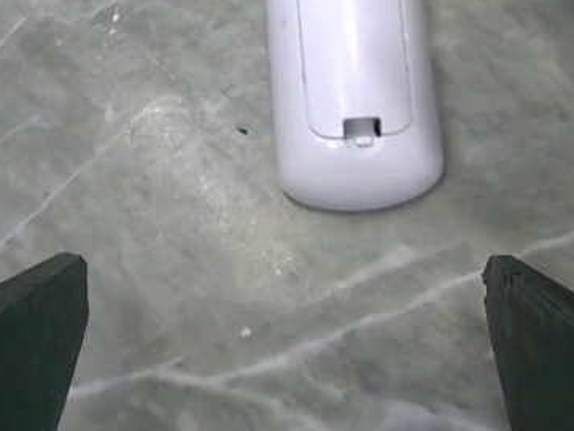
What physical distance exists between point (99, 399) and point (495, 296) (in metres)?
0.110

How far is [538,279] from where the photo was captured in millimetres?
125

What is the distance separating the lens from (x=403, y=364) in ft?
0.620

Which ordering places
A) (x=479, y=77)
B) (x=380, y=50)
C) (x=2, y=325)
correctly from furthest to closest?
(x=479, y=77), (x=380, y=50), (x=2, y=325)

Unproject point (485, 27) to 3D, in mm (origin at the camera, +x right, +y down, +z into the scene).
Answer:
(60, -57, 204)

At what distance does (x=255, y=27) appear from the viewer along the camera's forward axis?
0.677ft

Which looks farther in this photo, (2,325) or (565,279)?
(565,279)

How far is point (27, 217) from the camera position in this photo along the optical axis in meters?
0.198

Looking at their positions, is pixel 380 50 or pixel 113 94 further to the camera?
pixel 113 94

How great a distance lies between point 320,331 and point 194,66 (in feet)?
0.281

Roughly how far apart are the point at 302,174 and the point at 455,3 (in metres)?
0.075

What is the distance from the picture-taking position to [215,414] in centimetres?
18.8

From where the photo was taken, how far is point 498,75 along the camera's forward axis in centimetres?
20.2

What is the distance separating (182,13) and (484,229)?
0.361 feet

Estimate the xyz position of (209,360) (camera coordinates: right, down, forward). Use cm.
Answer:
(-2.1, 3.9, 19.1)

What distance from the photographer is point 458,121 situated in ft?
0.656

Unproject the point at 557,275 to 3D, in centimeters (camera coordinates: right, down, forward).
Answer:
(7.6, 1.7, 19.2)

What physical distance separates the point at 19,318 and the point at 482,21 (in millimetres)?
155

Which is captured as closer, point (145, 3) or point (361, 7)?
point (361, 7)

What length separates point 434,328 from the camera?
190mm

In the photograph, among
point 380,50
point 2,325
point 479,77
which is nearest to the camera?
point 2,325

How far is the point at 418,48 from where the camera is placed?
0.608 feet

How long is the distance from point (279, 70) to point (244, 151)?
0.087ft
